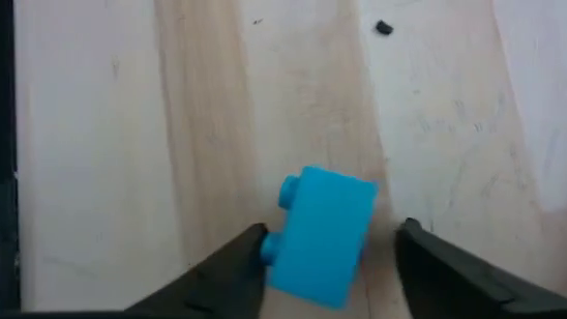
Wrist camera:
> Grasp planning: width of the small blue plastic brick near (x=311, y=253)? A rough figure will do.
20mm
> If I'm looking through this camera, how far away is the small blue plastic brick near (x=311, y=253)? A rough figure will do.
82mm
> So how long's the small blue plastic brick near (x=311, y=253)? A rough figure will do.
31mm
